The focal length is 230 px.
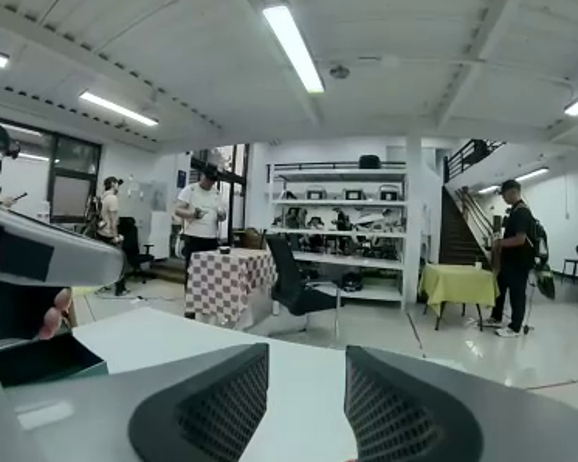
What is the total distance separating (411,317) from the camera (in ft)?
8.230

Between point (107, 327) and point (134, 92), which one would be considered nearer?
point (107, 327)

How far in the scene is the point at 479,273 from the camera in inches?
76.59

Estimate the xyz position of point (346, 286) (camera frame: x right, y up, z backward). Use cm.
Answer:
(79.3, -76.8, -314.6)

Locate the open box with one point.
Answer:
(48, 358)

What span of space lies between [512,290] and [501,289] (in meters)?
0.222

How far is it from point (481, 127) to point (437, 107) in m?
0.869

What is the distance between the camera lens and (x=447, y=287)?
2.024m

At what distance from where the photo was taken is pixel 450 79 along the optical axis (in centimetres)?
214.0

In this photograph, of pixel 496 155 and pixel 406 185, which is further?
pixel 496 155

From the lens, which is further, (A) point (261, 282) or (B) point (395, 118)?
(B) point (395, 118)

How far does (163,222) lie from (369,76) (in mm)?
4655

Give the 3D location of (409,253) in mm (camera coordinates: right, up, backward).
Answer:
(1698, -313, -3039)

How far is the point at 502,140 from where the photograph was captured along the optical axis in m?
2.719

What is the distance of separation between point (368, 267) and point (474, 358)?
2216mm

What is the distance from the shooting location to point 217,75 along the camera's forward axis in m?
2.581

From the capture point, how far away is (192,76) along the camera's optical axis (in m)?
2.587

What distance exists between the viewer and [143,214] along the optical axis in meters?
4.398
